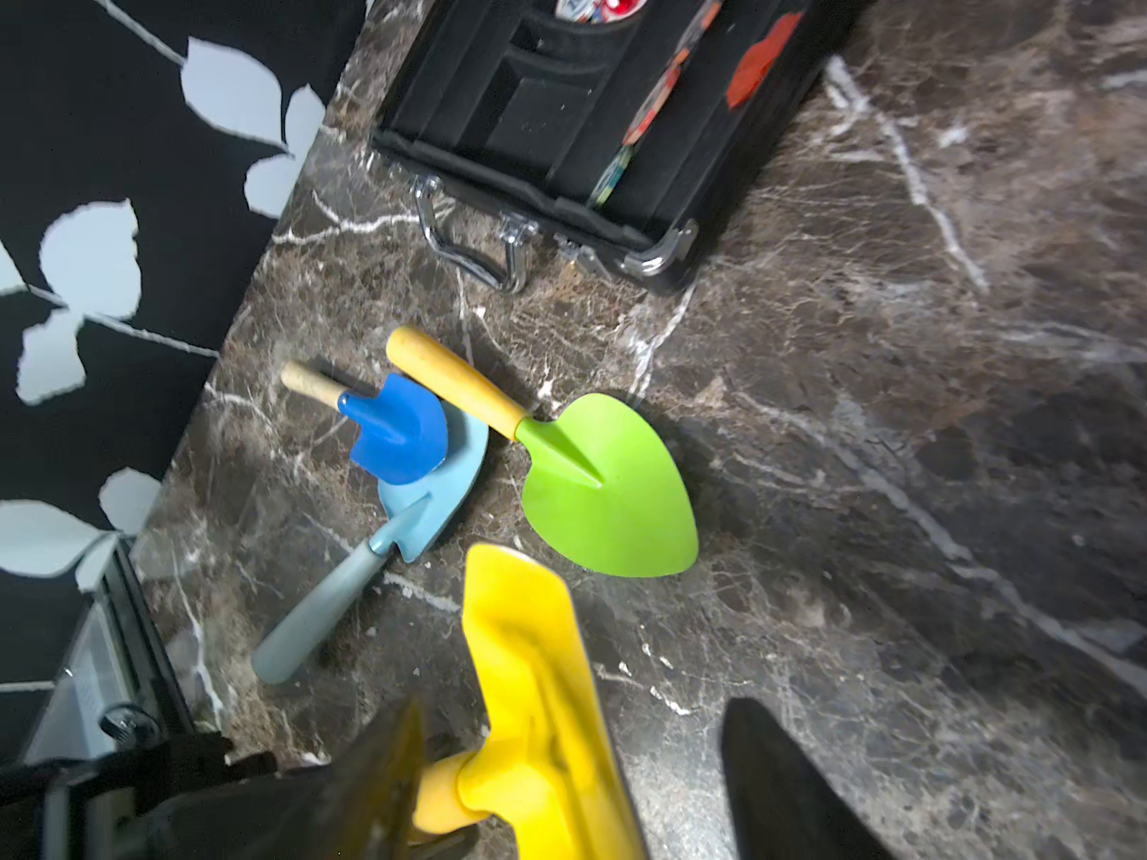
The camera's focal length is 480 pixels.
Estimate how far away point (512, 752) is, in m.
0.125
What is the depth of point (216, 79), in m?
0.474
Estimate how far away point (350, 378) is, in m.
0.367
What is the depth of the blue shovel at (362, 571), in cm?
28.9
